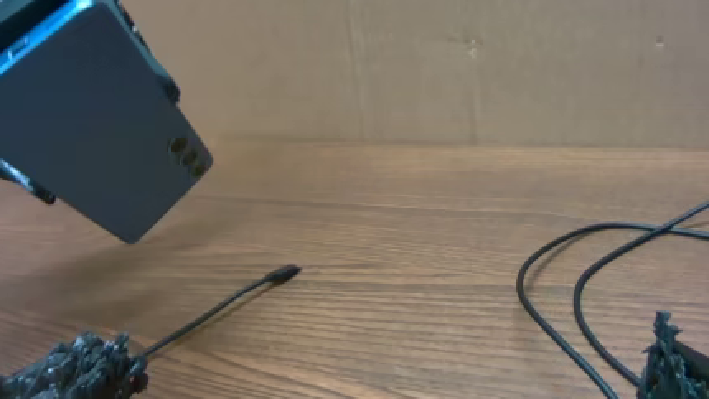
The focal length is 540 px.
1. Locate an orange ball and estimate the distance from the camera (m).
I don't see the orange ball anywhere in the frame.
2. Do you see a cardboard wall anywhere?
Yes
